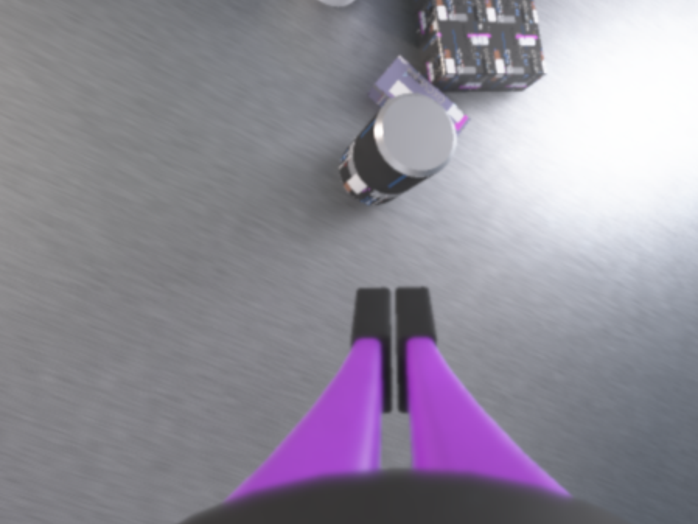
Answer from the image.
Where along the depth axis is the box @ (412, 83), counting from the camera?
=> It's roughly 505 millimeters from the lens.
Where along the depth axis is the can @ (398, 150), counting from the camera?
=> It's roughly 393 millimeters from the lens.
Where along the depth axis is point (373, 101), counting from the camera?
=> It's roughly 522 millimeters from the lens.
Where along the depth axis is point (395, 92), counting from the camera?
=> It's roughly 500 millimeters from the lens.
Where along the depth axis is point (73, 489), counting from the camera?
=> It's roughly 436 millimeters from the lens.
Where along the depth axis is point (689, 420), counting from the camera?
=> It's roughly 581 millimeters from the lens.
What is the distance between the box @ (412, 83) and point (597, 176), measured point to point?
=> Around 241 millimeters.
